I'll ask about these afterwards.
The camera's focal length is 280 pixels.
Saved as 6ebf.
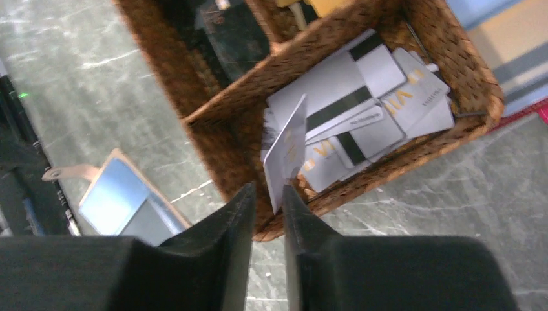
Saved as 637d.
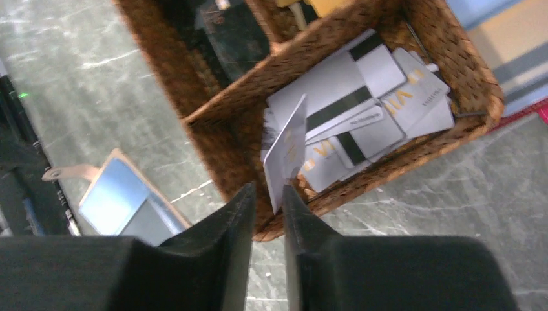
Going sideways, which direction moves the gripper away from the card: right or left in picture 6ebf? left
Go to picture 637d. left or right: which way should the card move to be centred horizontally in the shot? left
